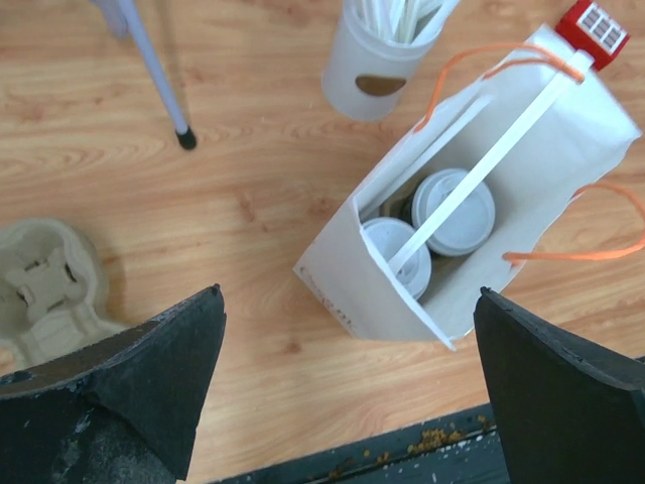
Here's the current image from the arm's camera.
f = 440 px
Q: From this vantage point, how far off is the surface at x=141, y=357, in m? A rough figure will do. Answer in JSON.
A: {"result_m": 0.09}
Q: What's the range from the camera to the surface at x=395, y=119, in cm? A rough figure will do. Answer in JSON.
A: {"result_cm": 58}
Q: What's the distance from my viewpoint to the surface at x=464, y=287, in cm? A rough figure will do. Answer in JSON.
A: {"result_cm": 35}
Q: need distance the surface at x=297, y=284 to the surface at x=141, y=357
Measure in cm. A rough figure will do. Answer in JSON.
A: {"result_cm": 42}
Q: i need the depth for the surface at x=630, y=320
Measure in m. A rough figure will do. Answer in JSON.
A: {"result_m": 0.57}
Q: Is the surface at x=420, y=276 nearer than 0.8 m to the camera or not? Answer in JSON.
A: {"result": true}
